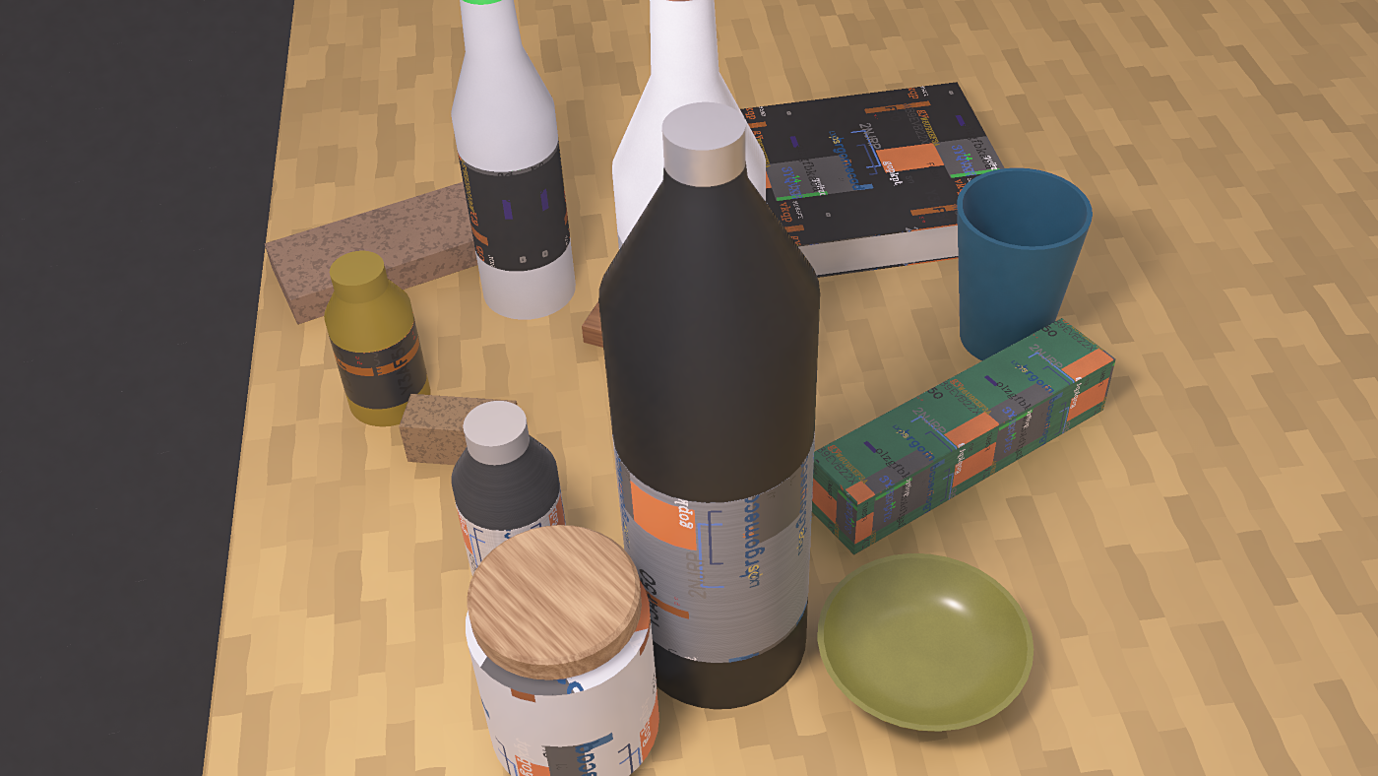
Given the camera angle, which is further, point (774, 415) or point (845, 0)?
point (845, 0)

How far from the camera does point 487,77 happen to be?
0.798 m

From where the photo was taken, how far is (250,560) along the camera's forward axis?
2.554ft

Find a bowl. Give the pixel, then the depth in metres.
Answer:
(925, 642), 0.721 metres

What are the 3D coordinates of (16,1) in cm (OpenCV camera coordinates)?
(-119.1, -68.4, 253.8)

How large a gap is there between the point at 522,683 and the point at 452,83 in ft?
2.051

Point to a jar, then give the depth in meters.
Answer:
(563, 654), 0.596 meters

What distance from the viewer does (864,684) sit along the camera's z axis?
2.304 feet

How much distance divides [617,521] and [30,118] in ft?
6.104

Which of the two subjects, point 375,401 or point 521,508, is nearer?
point 521,508

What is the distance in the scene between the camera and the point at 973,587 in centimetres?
72.9

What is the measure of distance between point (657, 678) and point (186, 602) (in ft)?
3.389

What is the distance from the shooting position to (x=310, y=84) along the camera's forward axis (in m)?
1.112

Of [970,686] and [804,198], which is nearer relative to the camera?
[970,686]

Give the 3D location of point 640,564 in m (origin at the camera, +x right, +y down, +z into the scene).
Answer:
(-0.022, 0.080, 0.649)

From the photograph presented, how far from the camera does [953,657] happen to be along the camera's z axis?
0.714 meters

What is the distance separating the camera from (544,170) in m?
0.841

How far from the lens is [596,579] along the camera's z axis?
623 millimetres

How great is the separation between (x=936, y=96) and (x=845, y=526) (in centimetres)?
39.4
